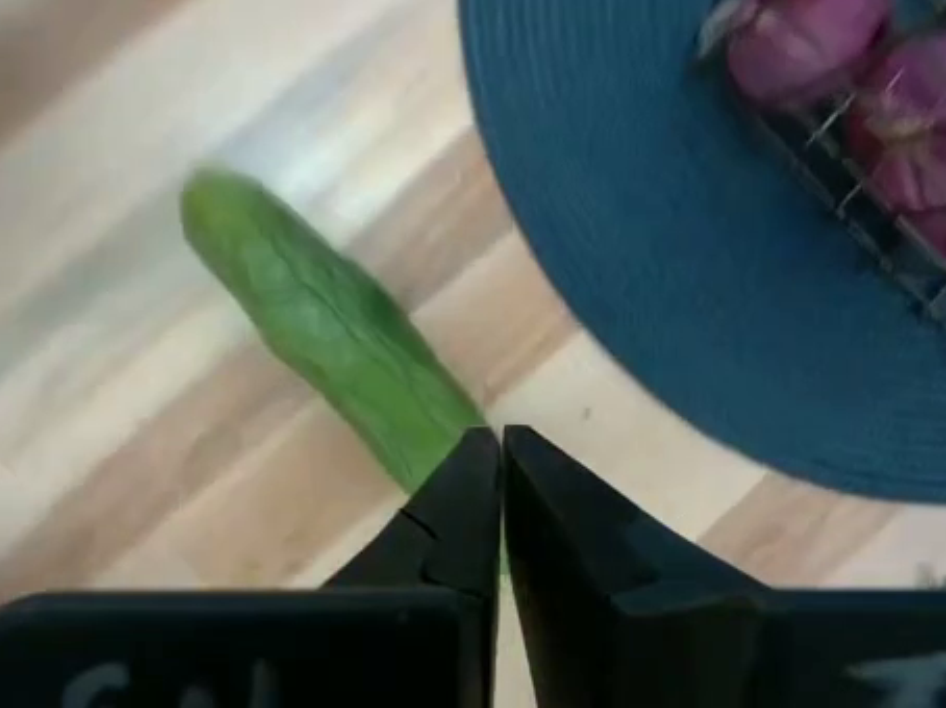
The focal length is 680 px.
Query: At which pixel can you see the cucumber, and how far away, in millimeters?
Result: (330, 342), 206 mm
